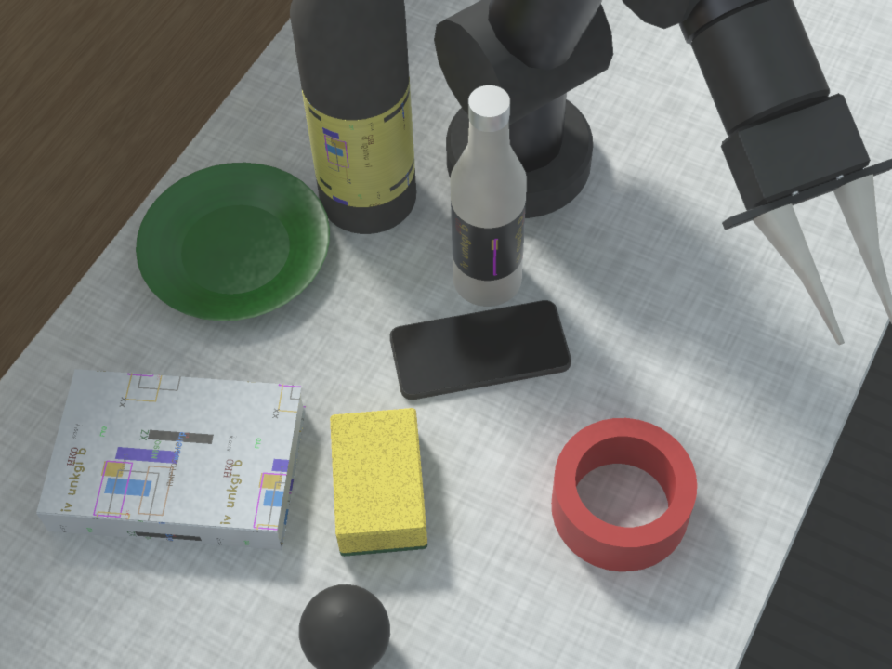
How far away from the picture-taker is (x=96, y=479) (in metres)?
1.075

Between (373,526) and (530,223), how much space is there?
1.101 ft

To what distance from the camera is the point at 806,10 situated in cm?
136.5

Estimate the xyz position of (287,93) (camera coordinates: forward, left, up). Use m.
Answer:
(1.322, 0.151, 0.230)

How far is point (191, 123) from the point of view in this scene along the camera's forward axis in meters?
1.751

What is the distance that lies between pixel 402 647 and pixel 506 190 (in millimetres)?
355

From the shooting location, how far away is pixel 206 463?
42.56 inches

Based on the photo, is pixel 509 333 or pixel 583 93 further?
pixel 583 93

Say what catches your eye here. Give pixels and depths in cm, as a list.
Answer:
- phone (479, 349): 116.0 cm
- ball (344, 628): 97.7 cm

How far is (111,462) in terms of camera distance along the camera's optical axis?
1083mm

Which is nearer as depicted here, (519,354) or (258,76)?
(519,354)

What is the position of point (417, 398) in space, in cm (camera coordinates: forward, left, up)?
(114.3, 2.3, -5.2)

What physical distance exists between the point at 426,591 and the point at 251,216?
1.271ft

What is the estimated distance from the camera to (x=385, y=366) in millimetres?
1163

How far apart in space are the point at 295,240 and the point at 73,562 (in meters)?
0.337

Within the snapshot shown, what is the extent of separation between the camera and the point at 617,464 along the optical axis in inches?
43.77

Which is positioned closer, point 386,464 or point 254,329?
point 386,464

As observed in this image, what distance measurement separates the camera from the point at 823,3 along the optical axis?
1.369m
